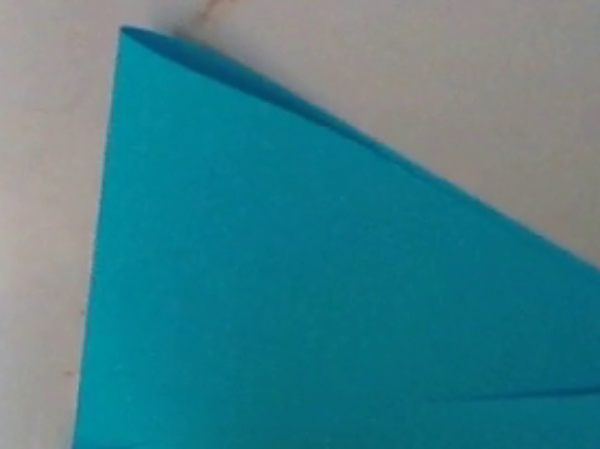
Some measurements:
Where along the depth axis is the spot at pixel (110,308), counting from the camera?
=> 8.5 centimeters.
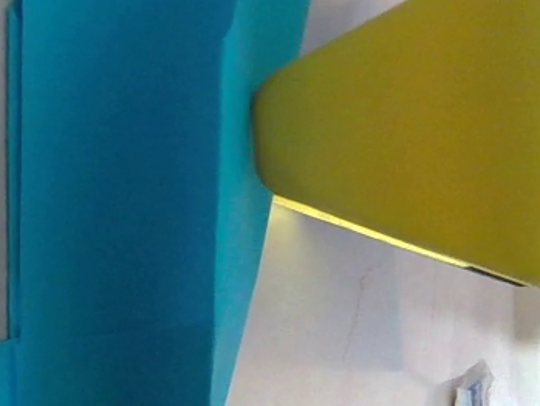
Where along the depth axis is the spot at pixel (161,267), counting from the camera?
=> 10.3 centimeters.
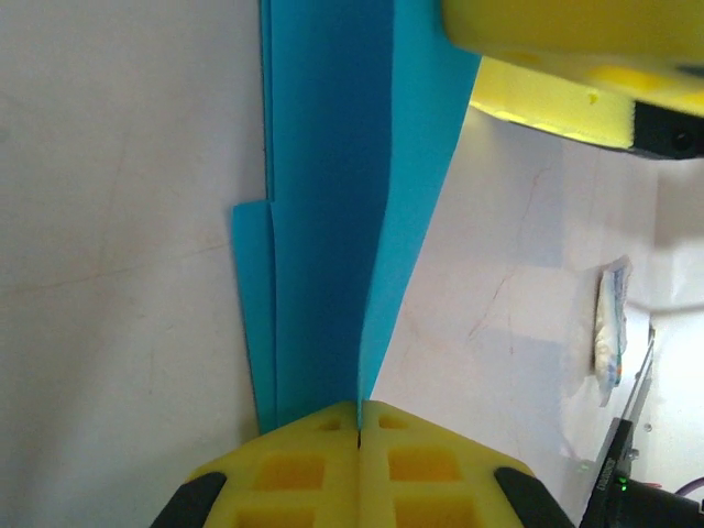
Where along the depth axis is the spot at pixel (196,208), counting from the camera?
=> 7.3 centimeters.
